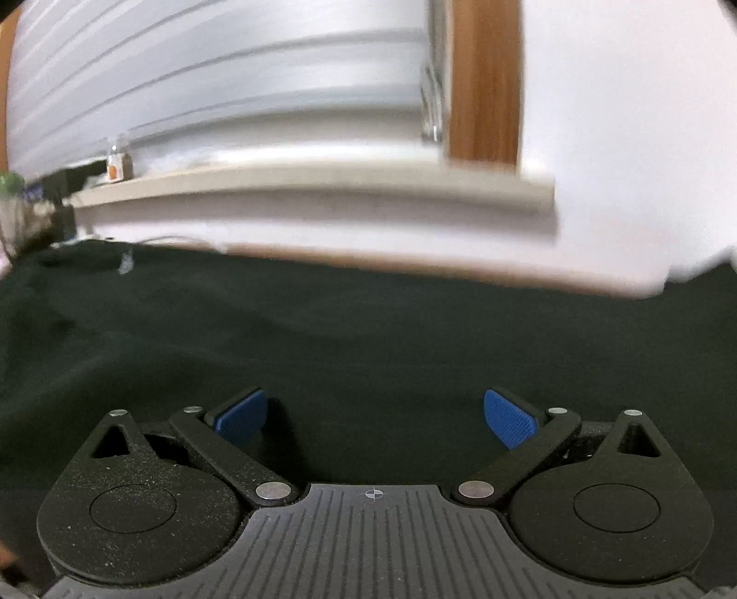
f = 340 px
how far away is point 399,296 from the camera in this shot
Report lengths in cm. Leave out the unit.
30.4
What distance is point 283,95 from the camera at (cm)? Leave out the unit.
39.4
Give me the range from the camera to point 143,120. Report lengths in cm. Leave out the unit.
44.1
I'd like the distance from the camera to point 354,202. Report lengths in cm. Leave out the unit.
39.5
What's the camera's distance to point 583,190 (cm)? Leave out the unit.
33.0
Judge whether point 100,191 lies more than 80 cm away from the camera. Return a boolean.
false
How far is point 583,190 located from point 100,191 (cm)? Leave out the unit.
70.4
